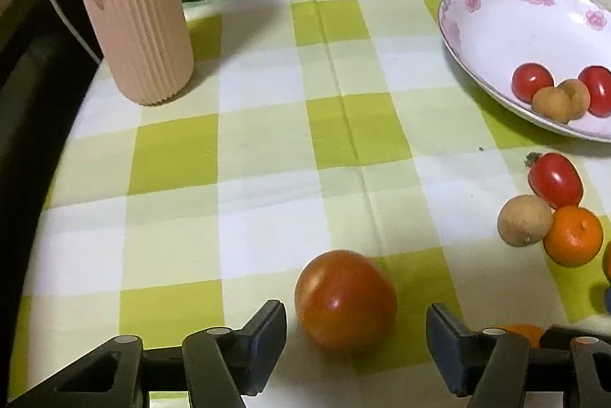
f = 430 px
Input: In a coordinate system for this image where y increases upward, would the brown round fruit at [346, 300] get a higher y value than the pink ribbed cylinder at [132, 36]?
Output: No
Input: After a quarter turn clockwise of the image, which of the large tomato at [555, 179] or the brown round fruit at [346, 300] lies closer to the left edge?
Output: The brown round fruit
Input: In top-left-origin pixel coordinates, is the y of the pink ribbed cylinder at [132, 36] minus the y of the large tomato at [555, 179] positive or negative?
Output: Negative
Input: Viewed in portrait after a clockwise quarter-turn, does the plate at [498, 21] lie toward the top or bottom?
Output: Bottom
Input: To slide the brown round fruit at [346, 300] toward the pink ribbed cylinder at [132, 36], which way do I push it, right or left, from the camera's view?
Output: Left
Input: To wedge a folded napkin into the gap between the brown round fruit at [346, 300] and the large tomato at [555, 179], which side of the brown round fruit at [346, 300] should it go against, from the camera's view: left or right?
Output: Right
